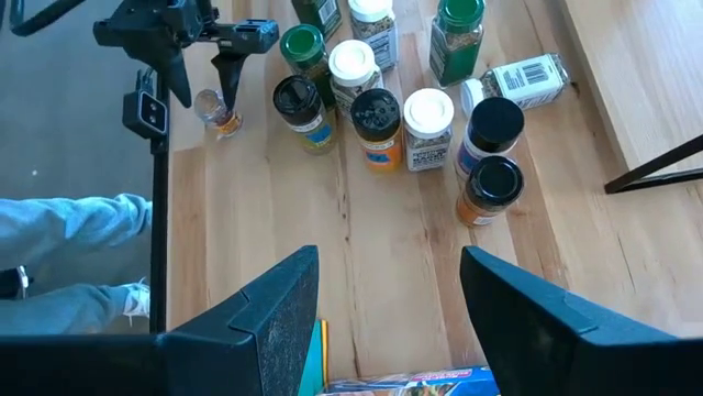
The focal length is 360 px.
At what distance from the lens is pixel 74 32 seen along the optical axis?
164.6 cm

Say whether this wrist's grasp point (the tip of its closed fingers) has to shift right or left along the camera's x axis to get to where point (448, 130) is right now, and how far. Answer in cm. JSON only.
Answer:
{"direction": "right", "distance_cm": 7.6}

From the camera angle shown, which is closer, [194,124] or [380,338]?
[380,338]

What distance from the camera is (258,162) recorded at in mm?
454

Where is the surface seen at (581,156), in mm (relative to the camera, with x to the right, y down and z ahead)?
(254, -46, 397)

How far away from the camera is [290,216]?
1.412 ft

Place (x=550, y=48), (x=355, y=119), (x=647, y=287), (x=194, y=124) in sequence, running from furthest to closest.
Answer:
(x=194, y=124)
(x=550, y=48)
(x=647, y=287)
(x=355, y=119)

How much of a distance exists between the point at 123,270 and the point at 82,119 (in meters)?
0.71

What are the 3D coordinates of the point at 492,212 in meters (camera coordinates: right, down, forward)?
(0.125, 0.014, 0.323)

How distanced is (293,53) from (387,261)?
0.24 meters

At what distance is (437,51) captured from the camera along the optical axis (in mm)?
393

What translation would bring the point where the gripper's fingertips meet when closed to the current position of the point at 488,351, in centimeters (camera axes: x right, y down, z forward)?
(2.2, 2.0, -2.2)

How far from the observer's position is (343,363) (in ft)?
1.25

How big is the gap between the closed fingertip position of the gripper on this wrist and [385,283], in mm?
297

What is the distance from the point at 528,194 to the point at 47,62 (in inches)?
83.98

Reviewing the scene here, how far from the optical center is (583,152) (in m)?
0.40

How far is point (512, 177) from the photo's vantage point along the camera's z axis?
29.5cm

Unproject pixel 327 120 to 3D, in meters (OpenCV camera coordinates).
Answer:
(-0.032, -0.087, 0.400)

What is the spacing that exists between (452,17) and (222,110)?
278mm

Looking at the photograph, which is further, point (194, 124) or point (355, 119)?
point (194, 124)

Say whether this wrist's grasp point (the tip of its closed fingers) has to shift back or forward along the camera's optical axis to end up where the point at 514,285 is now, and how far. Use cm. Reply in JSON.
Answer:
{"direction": "back", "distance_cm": 3.3}

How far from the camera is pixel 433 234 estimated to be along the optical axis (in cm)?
40.0

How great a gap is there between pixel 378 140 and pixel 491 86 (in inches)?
6.18

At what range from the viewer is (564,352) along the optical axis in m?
0.06

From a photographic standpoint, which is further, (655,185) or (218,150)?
(218,150)

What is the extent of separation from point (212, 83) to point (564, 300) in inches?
20.73

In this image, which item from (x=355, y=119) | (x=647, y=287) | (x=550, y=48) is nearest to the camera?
(x=355, y=119)
